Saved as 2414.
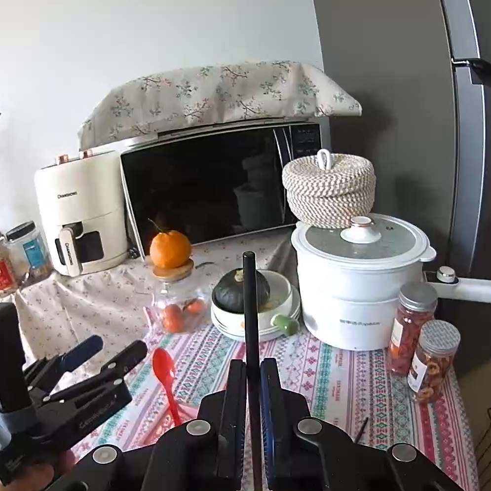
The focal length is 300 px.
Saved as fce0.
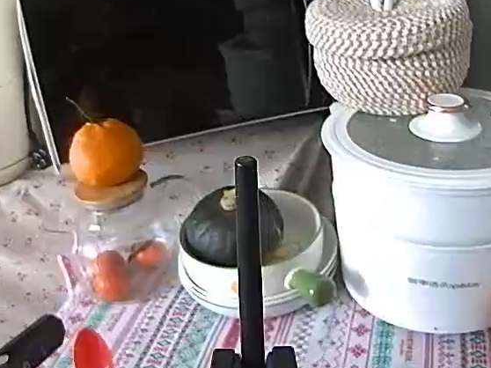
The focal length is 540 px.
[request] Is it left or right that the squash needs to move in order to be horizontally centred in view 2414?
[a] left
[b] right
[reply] [b] right
